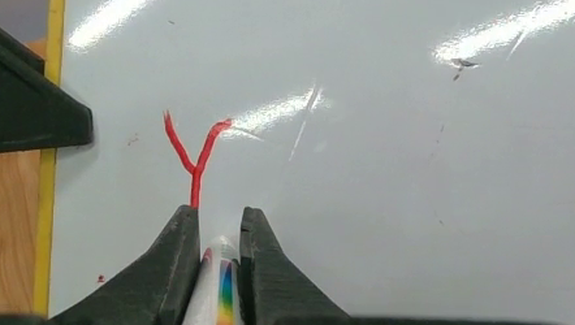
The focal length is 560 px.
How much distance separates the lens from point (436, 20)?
0.171 meters

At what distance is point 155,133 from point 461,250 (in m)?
0.105

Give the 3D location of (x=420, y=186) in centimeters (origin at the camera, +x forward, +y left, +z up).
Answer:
(17.9, -4.1, -0.7)

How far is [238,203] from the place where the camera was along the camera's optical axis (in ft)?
0.612

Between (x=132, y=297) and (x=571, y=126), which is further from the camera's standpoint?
(x=571, y=126)

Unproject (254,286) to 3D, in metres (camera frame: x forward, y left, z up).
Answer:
(0.093, 0.006, -0.021)

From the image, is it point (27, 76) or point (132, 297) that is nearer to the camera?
point (132, 297)

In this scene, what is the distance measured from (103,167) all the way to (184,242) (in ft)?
0.277

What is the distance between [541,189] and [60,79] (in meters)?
0.158

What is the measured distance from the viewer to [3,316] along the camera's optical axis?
3.6cm

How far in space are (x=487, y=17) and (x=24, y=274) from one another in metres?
0.323

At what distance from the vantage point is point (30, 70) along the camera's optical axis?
6.93 inches

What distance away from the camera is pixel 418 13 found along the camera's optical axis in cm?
17.1

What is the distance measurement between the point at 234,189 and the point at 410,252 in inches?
2.36

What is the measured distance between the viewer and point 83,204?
19.0cm

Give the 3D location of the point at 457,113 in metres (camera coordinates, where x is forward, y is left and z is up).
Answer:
(0.174, -0.051, 0.015)

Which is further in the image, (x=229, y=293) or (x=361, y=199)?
(x=361, y=199)

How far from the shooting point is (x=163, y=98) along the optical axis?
0.183m

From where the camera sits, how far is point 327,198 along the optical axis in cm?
18.3

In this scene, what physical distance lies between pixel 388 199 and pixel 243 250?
78mm

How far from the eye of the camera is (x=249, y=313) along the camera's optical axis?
0.089m
